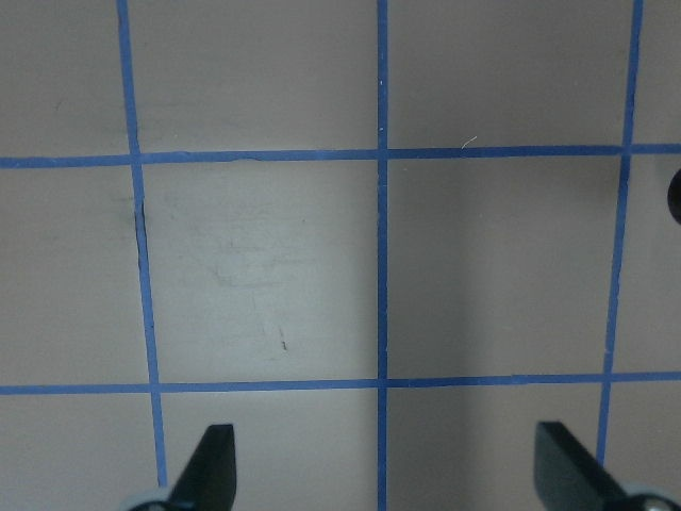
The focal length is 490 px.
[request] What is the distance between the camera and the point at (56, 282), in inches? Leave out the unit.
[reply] 19.6
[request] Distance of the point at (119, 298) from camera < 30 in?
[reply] Yep.
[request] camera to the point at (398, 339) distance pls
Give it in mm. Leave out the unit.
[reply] 514
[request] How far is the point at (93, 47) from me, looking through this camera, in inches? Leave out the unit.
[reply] 18.0
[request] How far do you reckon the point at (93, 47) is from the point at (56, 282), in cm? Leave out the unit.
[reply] 23.2
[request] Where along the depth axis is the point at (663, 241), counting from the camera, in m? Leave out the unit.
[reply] 0.500
